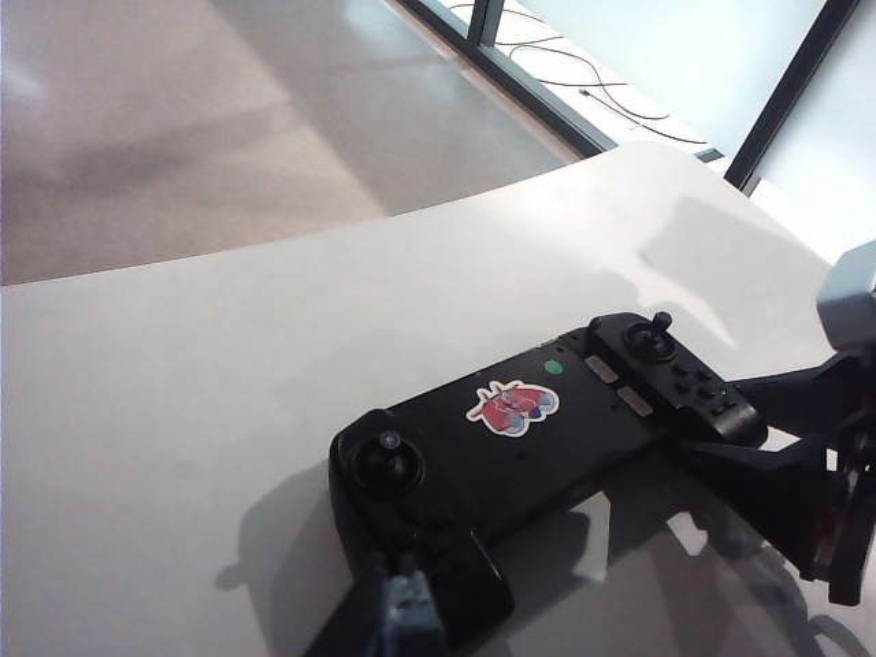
lateral offset of the remote control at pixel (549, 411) from the gripper fingers? Measure in cm.
right: 6
Teleop check — nudging the hand 10 cm forward, would it still be short of the remote control? True or false?
True
